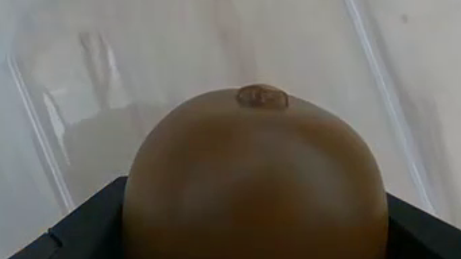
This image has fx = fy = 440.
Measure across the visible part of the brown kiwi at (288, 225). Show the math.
Real size ≈ 4.7 cm
Edge pixels: (124, 225), (387, 225)
Apparent size = 387 - 124 = 263 px
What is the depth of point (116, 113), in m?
0.139
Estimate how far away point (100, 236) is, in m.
0.075
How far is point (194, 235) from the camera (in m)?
0.069
